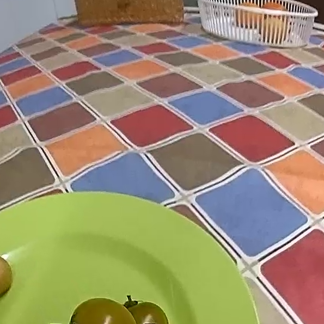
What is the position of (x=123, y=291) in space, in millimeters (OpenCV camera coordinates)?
(-22, 75, 186)

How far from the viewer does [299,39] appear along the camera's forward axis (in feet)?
2.004

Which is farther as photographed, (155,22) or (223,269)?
(155,22)

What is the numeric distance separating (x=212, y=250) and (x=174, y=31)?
595mm

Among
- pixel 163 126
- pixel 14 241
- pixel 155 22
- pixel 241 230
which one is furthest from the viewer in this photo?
pixel 155 22

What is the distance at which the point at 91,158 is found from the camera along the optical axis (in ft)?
1.009

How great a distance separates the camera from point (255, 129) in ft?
1.129

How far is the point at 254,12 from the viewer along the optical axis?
545 mm

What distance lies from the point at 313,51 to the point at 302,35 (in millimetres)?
40

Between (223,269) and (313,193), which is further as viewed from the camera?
(313,193)

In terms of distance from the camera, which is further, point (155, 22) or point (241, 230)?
point (155, 22)

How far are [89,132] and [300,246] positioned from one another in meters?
0.233

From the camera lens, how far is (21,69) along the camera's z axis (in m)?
0.561

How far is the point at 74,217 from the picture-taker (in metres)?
0.224

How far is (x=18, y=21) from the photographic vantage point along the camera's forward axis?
1438 mm

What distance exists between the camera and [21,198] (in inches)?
10.51

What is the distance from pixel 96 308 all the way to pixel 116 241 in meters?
0.105

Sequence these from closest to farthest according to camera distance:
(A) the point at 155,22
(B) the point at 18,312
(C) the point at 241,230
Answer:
1. (B) the point at 18,312
2. (C) the point at 241,230
3. (A) the point at 155,22

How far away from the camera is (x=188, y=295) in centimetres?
17.6

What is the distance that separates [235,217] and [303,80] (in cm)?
32.7

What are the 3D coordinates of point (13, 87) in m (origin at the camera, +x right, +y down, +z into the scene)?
(-0.224, -0.126, 0.485)

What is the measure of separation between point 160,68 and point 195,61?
64 mm

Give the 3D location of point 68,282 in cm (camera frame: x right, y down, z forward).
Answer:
(-5.7, 7.4, 19.1)
